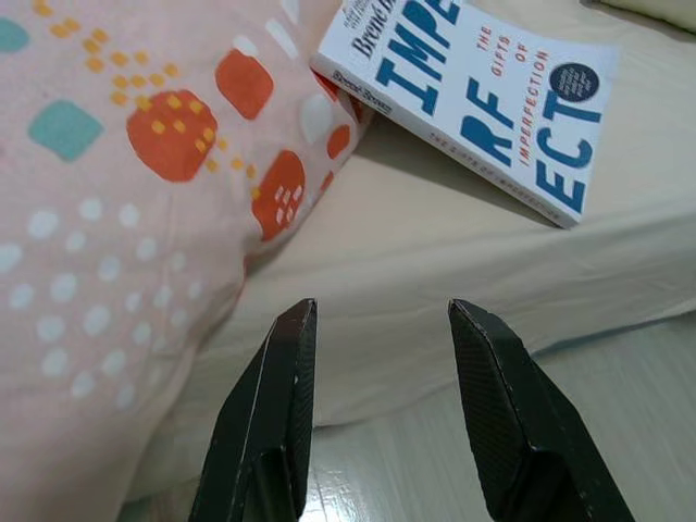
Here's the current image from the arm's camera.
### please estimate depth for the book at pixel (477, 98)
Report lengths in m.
The book at pixel (477, 98) sits about 0.296 m away.

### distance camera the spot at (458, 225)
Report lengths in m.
0.279 m from the camera.

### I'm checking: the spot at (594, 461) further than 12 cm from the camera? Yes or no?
No.

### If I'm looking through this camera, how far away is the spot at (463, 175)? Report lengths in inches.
That's 11.6 in.

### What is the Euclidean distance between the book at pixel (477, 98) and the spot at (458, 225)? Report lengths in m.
About 0.091 m.

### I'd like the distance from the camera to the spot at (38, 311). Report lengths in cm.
It's roughly 13.3 cm from the lens.

